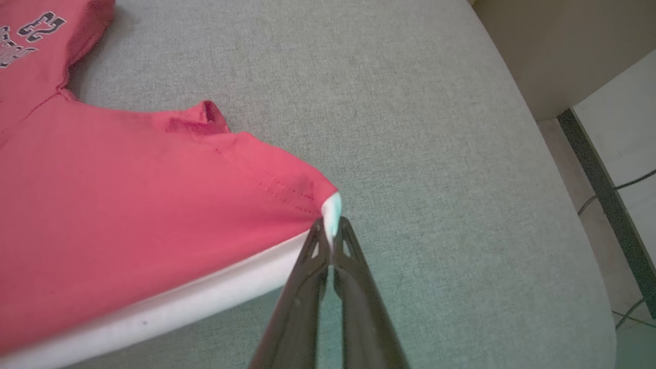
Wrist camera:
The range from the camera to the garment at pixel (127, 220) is 0.147 m.
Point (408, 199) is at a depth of 0.185 m.
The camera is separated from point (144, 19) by 0.207 m.
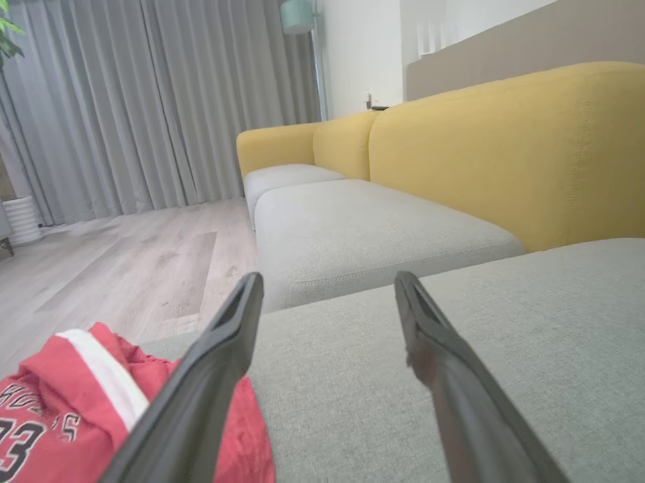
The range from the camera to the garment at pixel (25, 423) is 0.173 m.
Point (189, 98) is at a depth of 3.203 m.
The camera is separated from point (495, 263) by 0.512 m.
